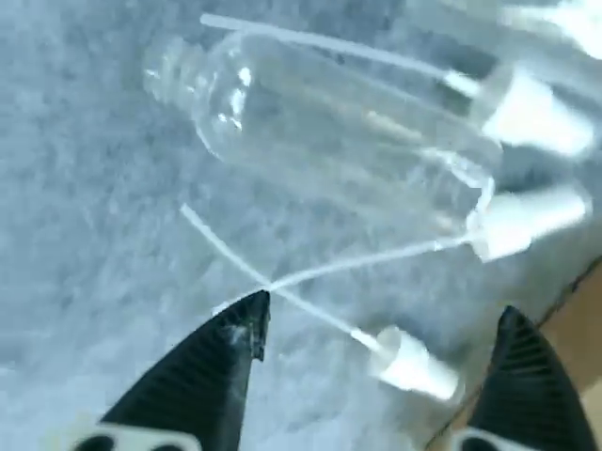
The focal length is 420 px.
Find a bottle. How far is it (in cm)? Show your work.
Location: (275, 108)
Edge pixels: (147, 52), (484, 204)
Size in the image = sqrt((484 - 147)^2 + (204 - 52)^2) = 370 px
Physical size ≈ 13.7 cm
Distance from the camera = focal length * physical size / size in the image = 420 * 13.7 / 370 = 15.6 cm
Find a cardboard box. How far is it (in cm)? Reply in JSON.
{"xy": [571, 328], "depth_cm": 17.8}
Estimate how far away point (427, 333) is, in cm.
19.5
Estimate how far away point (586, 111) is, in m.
0.159
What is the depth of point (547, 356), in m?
0.092
